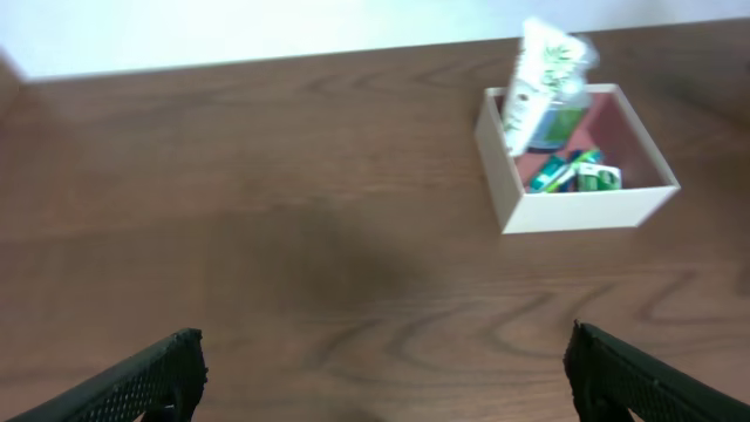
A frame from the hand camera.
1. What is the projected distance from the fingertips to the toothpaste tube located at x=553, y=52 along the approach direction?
About 38.7 cm.
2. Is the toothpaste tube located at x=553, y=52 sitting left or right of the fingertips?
Right.
